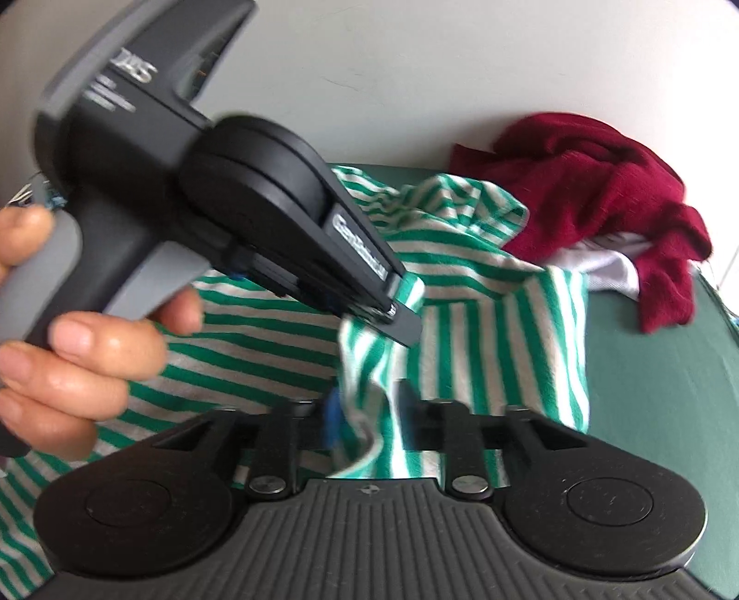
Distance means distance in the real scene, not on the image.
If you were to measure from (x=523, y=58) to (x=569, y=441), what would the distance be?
1.605 feet

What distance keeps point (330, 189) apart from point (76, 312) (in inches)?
3.50

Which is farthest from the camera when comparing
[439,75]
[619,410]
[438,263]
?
[439,75]

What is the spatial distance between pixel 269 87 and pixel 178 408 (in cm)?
52.3

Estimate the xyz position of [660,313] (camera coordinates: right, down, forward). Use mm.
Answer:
(264, 7, 228)

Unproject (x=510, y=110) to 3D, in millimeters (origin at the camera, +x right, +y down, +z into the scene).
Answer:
(201, -275, 400)

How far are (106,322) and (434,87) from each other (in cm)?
48.9

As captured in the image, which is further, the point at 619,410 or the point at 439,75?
the point at 439,75

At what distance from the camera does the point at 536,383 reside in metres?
0.18

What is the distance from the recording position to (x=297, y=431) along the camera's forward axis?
0.264 ft

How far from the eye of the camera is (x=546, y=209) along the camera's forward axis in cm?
30.5

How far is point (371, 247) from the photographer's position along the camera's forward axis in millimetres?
118

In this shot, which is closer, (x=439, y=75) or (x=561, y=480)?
(x=561, y=480)

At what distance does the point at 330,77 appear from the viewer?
1.464 ft

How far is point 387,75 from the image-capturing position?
0.42m

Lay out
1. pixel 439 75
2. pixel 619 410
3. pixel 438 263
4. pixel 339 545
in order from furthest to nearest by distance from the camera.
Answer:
1. pixel 439 75
2. pixel 438 263
3. pixel 619 410
4. pixel 339 545

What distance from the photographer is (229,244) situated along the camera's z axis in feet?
0.35

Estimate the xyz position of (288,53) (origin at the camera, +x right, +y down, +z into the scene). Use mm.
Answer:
(-125, -400, 432)

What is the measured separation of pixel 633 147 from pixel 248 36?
60.1cm

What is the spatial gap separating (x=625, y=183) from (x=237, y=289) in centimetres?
39.6

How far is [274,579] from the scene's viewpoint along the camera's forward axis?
0.115 ft

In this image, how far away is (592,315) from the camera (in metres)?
0.25

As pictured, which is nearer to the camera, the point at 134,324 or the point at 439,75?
the point at 134,324
